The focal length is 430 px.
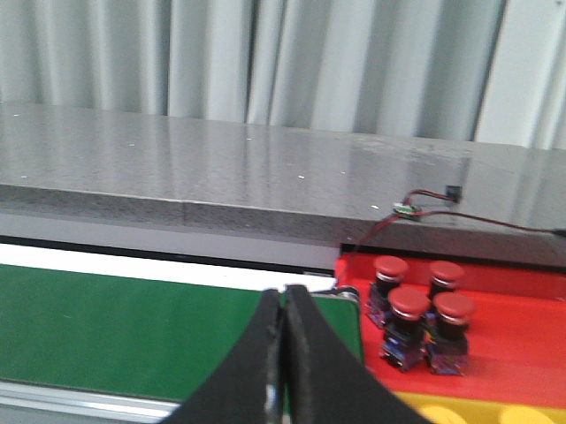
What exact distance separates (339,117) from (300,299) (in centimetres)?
109.1

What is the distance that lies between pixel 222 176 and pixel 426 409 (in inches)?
18.98

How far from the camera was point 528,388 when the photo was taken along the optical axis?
422 millimetres

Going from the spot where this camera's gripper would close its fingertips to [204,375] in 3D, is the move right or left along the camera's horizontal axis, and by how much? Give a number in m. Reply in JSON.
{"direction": "left", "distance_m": 0.059}

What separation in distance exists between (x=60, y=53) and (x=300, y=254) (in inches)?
37.98

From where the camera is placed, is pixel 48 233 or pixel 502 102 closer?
pixel 48 233

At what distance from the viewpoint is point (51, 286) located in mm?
423

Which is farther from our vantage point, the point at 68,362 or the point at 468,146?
the point at 468,146

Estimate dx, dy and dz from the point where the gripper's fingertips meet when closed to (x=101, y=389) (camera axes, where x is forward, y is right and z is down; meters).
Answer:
(0.191, -0.128, 0.100)

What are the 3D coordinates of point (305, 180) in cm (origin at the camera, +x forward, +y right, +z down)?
(70.8, 4.2, -3.5)

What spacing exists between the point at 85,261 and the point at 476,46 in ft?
3.257

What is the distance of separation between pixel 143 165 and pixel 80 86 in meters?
0.664

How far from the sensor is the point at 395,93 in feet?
3.716

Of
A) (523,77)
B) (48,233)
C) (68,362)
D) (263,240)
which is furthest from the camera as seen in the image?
(523,77)

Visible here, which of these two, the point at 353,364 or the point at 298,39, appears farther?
the point at 298,39

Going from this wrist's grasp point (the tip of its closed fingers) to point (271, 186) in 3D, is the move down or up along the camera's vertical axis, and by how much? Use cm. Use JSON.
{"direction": "up", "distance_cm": 5.5}

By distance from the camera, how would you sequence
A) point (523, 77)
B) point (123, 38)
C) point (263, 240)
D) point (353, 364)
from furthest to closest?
point (123, 38) → point (523, 77) → point (263, 240) → point (353, 364)

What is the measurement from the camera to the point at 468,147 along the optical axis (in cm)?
105.7

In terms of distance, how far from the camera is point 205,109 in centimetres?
120.2

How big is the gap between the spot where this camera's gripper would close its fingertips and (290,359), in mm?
26

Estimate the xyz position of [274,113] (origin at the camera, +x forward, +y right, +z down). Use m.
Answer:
(1.153, -0.014, -0.234)

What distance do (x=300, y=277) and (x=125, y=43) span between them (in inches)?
35.25

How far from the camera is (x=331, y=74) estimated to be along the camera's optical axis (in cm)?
112.4

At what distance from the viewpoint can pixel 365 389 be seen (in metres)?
0.069

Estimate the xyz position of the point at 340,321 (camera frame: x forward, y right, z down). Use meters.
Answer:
(0.394, 0.054, 0.108)

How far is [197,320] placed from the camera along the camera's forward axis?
387 mm

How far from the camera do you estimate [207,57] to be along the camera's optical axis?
1.149 m
